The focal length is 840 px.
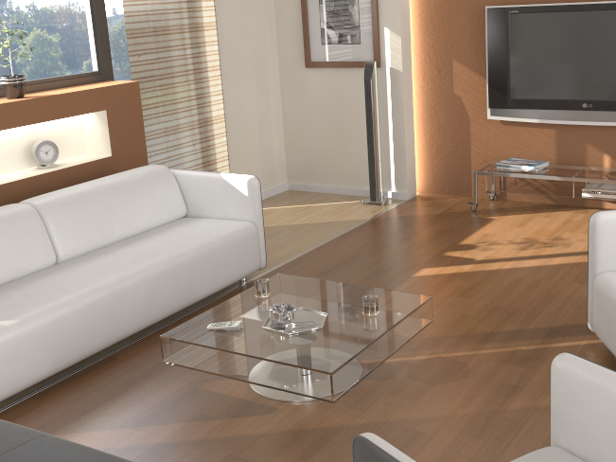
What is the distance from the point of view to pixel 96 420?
3694 millimetres

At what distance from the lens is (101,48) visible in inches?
235

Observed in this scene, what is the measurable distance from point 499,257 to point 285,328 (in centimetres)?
215

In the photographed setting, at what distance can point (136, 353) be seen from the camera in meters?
4.35

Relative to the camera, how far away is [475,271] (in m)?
5.17

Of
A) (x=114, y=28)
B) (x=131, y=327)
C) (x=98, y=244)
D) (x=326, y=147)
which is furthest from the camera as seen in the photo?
(x=326, y=147)

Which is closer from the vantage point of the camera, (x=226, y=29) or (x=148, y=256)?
(x=148, y=256)

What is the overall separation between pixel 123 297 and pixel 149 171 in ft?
4.11

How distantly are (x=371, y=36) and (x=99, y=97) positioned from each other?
92.0 inches

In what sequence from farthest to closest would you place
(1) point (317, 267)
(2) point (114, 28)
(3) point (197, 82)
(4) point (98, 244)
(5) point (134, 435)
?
(3) point (197, 82) > (2) point (114, 28) > (1) point (317, 267) > (4) point (98, 244) > (5) point (134, 435)

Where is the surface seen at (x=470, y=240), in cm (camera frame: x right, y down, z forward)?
(113, 7, 578)

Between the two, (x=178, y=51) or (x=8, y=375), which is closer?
(x=8, y=375)

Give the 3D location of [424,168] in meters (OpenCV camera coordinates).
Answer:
(1.00, -0.54, 7.13)

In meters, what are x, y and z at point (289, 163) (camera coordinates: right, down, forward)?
(-0.17, -0.61, 7.60)

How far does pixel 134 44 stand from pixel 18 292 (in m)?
2.33

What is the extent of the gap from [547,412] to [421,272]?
73.5 inches

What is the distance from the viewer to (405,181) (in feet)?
22.9

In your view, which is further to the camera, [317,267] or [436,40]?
[436,40]

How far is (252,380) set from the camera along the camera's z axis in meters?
3.54

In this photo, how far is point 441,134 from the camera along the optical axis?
22.8 feet

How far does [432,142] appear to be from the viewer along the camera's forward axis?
7015mm

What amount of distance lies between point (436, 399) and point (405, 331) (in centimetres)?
33

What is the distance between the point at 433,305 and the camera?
184 inches
